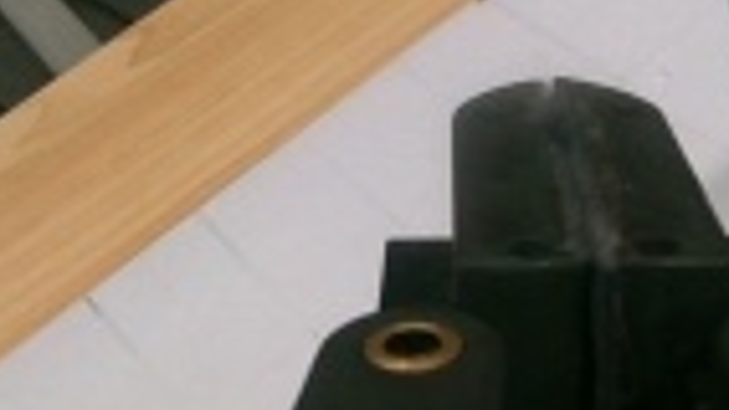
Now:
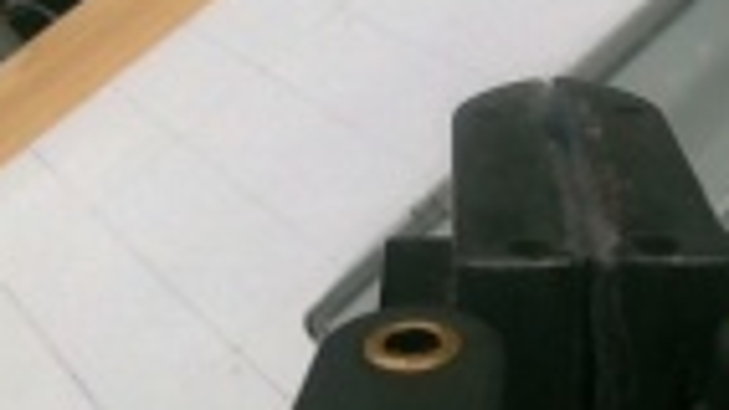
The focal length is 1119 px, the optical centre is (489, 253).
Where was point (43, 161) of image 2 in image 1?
[222, 238]
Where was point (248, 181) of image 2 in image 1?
hidden
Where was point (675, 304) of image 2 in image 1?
on the gripper
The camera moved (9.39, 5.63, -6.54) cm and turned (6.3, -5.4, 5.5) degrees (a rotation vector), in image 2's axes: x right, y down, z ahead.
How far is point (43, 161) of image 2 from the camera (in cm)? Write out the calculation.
In image 1: (222, 238)
Lens distortion: small
With the camera's turn undone = (222, 238) rotated by (-6.3, 5.4, -5.5) degrees = (336, 381)
Parallax in x = 336 - 43 = 293 px
Pixels from centre = 336 - 489 = -153 px
Depth = (focal length · move right - pixels from centre · move ahead) / parallax = (1119 · 9.39 - (-153) · (-6.54)) / 293 = (10507.41 - 1000.62) / 293 = 9506.79 / 293 = 32.4 cm
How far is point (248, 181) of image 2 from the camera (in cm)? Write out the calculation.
In image 1: hidden, so can't triangulate
Estimated depth ≈ 28.5 cm
